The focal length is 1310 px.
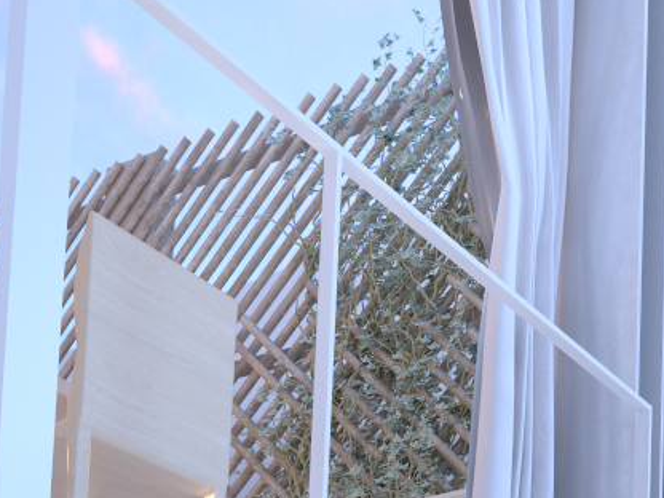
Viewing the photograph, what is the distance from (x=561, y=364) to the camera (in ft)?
6.59

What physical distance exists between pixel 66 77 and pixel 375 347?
4.18 meters

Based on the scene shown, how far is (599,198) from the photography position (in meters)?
2.09

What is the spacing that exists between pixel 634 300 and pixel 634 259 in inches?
2.4

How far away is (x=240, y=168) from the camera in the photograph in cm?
538

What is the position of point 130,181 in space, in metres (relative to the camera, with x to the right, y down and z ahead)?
(-0.76, -0.21, 5.73)

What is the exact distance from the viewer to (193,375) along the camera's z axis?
1447 mm

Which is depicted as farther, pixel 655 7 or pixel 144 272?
pixel 655 7

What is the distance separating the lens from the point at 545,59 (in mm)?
2194

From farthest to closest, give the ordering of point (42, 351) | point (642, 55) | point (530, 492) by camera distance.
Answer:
point (642, 55)
point (530, 492)
point (42, 351)

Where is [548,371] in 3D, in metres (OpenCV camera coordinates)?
(0.29, 0.15, 1.92)

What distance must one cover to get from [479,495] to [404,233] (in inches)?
118

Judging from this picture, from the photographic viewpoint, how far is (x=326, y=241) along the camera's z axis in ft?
4.60

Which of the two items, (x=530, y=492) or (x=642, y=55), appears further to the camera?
(x=642, y=55)

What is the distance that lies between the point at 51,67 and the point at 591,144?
5.85 feet

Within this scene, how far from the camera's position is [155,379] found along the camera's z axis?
55.3 inches

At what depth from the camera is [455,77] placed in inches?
93.5

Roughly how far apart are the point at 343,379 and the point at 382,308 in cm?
25

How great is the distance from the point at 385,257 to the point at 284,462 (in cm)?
71

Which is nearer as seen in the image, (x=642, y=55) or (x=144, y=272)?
(x=144, y=272)

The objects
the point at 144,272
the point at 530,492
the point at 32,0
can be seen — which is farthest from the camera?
the point at 530,492

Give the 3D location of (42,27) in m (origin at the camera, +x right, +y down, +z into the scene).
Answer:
(-0.08, -0.05, 0.42)

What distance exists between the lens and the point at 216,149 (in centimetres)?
549
